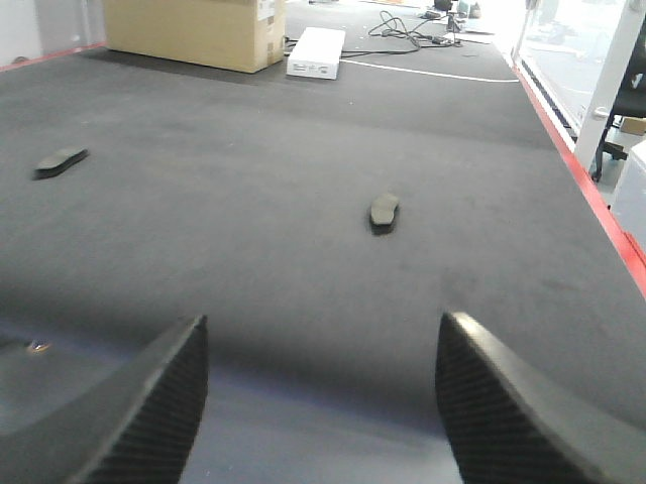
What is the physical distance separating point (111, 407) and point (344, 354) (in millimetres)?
418

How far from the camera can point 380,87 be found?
1371mm

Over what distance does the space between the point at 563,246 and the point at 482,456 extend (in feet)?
2.12

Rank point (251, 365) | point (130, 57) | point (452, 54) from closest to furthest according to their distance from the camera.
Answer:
point (251, 365) < point (130, 57) < point (452, 54)

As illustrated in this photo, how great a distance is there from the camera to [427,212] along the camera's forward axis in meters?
0.72

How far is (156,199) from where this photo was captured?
2.272 feet

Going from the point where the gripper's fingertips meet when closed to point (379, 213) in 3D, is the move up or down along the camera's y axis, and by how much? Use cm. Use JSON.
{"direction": "up", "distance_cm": 4.8}

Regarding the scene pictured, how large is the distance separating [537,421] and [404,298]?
18.68 inches

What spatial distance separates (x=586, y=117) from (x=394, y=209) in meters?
0.54

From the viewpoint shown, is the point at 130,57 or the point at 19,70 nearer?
the point at 19,70

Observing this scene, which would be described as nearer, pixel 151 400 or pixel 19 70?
pixel 151 400

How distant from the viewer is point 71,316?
0.51m

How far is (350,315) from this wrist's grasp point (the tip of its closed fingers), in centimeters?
40.0

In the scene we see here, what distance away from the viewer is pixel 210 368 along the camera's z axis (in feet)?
1.59

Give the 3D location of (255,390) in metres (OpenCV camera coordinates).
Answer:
(-0.065, 0.160, 0.483)

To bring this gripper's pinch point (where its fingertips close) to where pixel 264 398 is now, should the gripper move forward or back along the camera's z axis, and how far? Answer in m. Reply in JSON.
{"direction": "forward", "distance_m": 0.334}

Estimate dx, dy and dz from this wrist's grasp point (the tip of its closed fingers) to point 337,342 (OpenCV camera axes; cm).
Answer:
(1.4, 8.4, 36.7)

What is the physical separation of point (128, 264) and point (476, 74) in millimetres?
1397

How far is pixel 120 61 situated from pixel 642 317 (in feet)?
4.35

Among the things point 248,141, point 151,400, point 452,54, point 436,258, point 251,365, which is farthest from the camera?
point 452,54

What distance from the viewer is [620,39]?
2.978 feet

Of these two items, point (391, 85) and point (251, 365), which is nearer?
point (251, 365)

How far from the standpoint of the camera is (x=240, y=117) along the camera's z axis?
1.04 meters

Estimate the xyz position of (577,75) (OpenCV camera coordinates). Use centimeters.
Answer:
(59.8, -35.5, 118.0)

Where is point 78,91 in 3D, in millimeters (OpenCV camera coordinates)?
(-532, -294, 1092)

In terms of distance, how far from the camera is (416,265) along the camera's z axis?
0.60 metres

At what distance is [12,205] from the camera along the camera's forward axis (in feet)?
2.12
